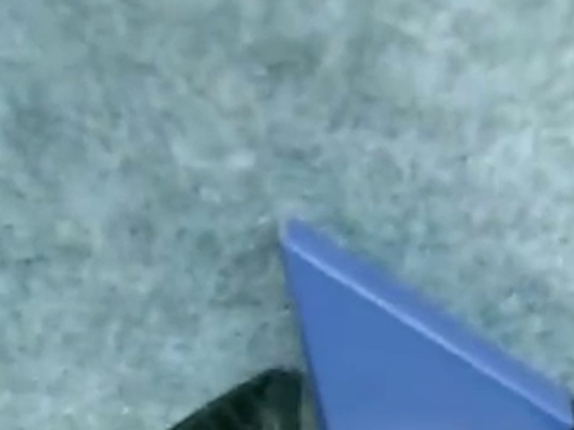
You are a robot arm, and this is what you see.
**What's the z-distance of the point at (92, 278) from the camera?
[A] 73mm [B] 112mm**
B

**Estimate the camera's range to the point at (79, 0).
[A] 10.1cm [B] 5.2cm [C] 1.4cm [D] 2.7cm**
A

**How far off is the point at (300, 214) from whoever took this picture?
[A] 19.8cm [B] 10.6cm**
B

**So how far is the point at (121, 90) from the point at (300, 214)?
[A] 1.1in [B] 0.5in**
A

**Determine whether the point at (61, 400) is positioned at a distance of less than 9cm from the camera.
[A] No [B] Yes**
A

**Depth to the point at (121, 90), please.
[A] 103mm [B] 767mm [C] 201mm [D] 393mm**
A

